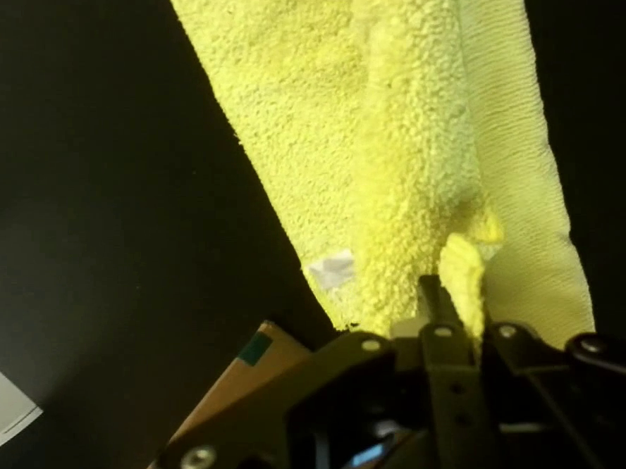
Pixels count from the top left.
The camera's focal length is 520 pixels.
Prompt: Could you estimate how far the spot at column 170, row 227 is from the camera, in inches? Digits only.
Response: 14.7

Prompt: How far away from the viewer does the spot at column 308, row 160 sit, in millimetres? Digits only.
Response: 278

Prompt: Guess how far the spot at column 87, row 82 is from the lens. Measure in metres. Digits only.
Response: 0.327

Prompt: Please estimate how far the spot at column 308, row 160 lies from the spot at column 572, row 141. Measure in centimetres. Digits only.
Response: 13.2

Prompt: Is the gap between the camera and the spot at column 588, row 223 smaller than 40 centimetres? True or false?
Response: True.

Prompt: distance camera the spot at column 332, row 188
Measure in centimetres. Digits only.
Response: 27.9

